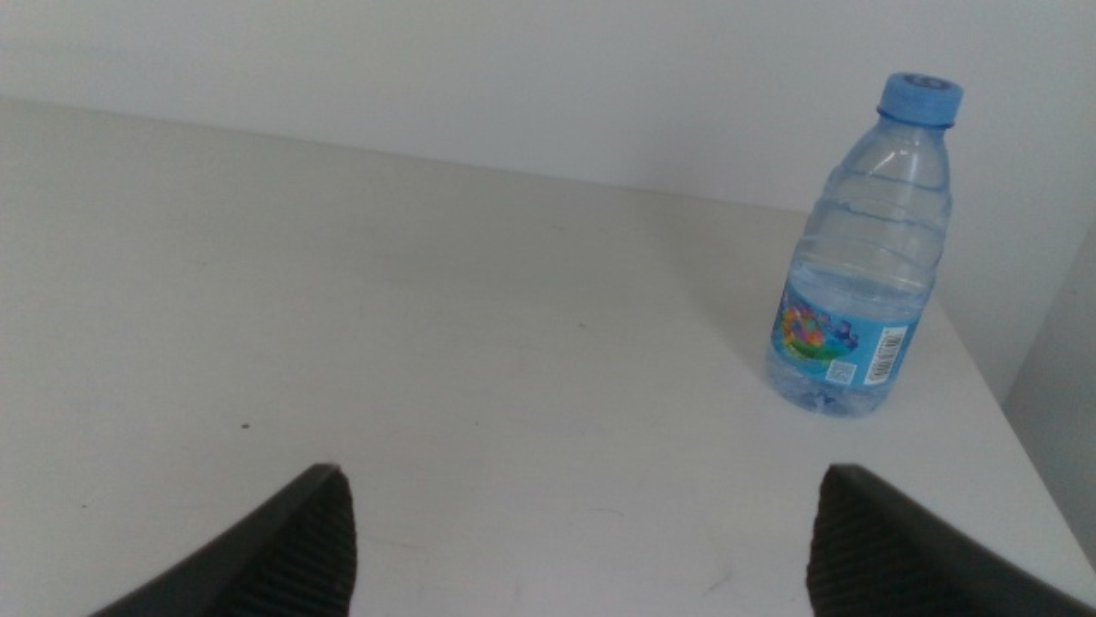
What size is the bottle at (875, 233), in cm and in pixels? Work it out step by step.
Actual size ≈ 16.7 cm
Edge pixels: (816, 410), (928, 75)
Apparent size = sqrt((928 - 816)^2 + (410 - 75)^2) = 353 px
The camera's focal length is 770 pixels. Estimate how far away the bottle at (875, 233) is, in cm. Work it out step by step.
Depth = focal length * actual size / apparent size = 770 * 16.7 / 353 = 36.4 cm
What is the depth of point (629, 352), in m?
0.438
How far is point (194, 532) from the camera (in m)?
0.303
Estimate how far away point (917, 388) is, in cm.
43.6
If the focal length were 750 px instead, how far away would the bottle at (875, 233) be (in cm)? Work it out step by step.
Depth = focal length * actual size / apparent size = 750 * 16.7 / 353 = 35.5 cm
